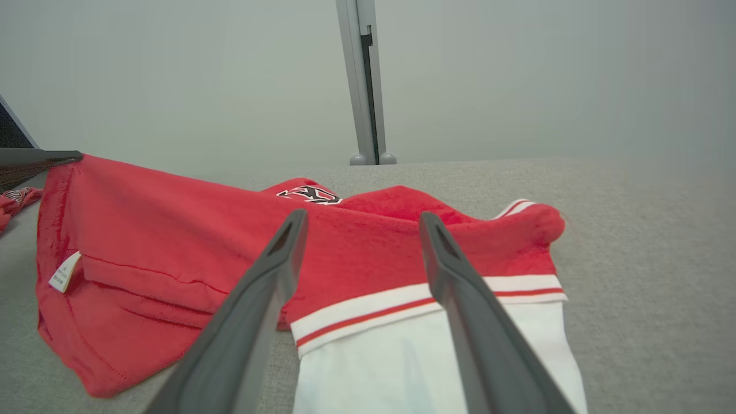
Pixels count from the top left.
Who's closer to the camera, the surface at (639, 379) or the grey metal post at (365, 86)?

The surface at (639, 379).

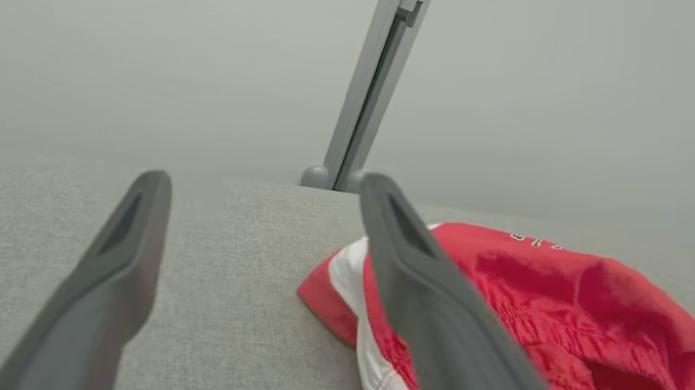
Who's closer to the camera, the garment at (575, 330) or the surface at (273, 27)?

The garment at (575, 330).

